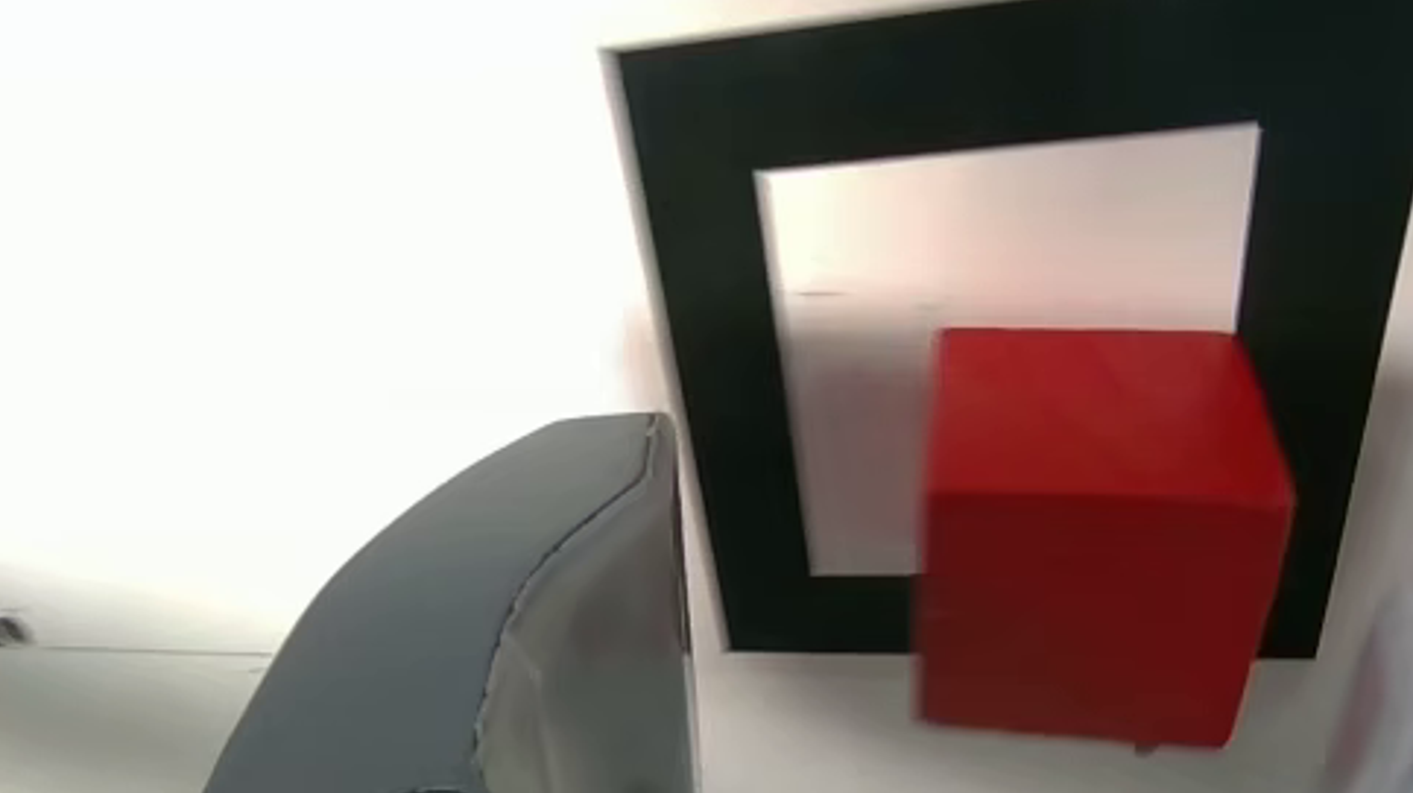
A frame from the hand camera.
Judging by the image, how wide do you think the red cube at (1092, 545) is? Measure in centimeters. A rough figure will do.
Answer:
4 centimeters
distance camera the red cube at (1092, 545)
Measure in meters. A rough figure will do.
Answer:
0.13 meters
